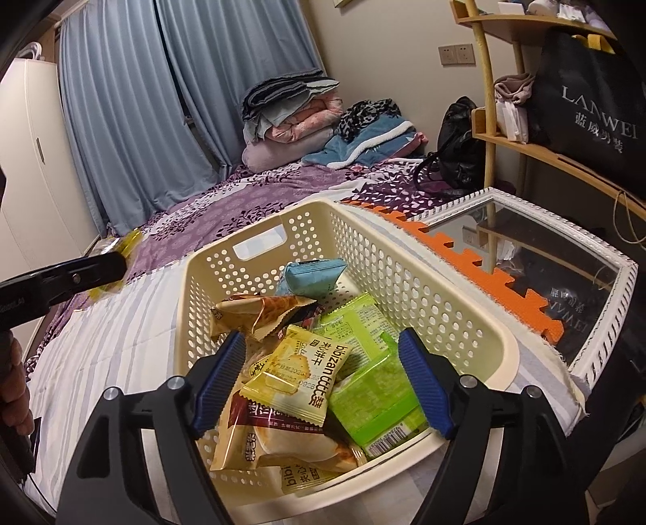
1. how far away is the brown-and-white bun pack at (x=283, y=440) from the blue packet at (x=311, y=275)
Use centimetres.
16.6 centimetres
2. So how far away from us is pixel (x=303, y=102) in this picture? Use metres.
1.109 metres
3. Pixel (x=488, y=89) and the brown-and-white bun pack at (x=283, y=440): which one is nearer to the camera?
the brown-and-white bun pack at (x=283, y=440)
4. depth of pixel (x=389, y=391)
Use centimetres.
13.7 centimetres
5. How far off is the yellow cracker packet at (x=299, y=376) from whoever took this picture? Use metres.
0.147 metres
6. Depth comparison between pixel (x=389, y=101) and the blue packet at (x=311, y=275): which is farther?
pixel (x=389, y=101)
